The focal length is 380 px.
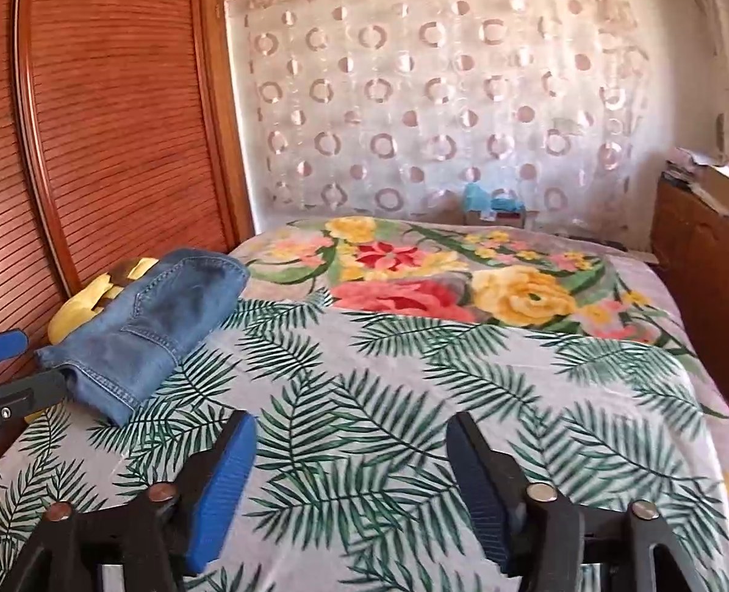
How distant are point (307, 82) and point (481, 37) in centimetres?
93.9

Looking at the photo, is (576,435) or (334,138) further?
(334,138)

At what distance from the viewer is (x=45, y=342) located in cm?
60.5

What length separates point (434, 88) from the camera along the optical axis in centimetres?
170.2

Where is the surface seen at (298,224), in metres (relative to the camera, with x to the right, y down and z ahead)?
(-0.257, -0.285, 1.466)

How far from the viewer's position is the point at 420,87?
1.715 metres

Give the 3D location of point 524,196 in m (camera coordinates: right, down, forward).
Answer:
(0.840, -0.536, 1.835)

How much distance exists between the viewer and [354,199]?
6.877 feet

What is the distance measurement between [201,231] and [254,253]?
0.618 feet

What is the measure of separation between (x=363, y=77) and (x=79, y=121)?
1483 mm

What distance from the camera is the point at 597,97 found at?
144.7cm

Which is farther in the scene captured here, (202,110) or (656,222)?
(656,222)

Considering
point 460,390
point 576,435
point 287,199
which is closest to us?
point 576,435

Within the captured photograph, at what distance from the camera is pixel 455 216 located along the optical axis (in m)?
2.000

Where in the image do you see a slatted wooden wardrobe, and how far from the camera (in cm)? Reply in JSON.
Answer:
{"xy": [67, 138], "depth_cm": 60.1}

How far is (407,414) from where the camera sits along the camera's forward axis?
1.043 feet

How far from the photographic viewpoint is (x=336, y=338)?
424 mm

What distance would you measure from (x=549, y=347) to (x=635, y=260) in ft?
3.675
